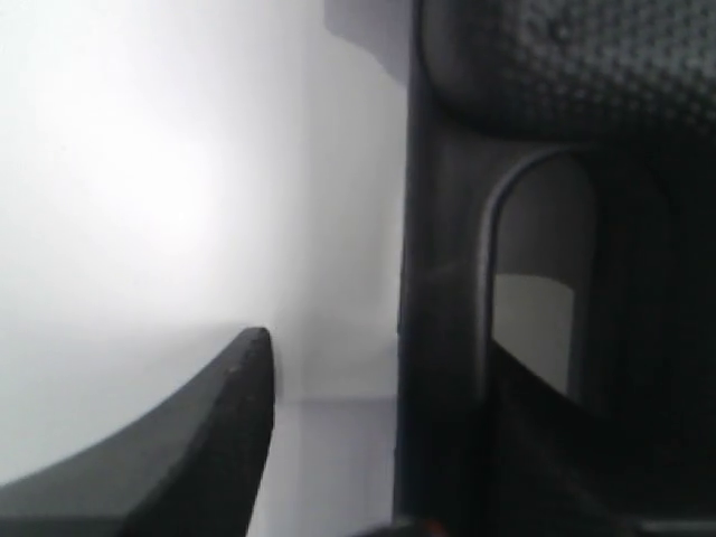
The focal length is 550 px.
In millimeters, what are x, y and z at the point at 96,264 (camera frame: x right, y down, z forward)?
(-59, 5, 126)

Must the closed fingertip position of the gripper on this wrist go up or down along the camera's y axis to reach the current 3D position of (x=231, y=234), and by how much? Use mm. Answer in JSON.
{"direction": "up", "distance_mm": 34}

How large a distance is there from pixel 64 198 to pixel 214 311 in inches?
1.63

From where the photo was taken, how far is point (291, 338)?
0.128 metres

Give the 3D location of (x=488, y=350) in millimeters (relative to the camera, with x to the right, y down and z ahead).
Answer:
(21, 17, 89)

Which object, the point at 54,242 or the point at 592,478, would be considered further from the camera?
the point at 54,242

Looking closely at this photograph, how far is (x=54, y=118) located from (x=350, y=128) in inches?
2.54

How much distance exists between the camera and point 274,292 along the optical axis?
0.126 meters

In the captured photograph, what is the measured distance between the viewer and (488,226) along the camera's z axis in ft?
0.279

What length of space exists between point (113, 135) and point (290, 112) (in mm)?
39

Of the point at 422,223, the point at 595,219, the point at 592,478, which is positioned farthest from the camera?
the point at 595,219

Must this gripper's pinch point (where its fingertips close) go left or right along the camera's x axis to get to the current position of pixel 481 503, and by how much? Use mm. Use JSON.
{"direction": "right", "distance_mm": 20}

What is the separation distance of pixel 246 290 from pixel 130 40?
59mm

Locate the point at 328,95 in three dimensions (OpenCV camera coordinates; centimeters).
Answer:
(-0.6, -3.2, 11.9)

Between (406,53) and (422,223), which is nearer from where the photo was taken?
(422,223)

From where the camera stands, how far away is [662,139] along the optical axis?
0.234ft

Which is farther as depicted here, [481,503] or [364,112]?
[364,112]

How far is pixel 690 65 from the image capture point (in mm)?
65

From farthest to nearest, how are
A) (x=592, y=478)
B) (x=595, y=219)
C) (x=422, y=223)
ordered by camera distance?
(x=595, y=219), (x=422, y=223), (x=592, y=478)

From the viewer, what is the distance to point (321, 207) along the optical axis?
0.123 meters

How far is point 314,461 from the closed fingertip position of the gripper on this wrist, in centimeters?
2.6

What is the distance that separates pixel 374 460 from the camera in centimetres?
13.2

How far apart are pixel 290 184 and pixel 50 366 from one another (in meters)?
0.071

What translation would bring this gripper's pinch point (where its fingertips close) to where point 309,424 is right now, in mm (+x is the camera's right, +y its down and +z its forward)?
(-13, 11, 11)

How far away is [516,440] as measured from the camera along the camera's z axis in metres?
0.080

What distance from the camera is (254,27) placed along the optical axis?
0.117 m

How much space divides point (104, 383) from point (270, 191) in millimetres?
60
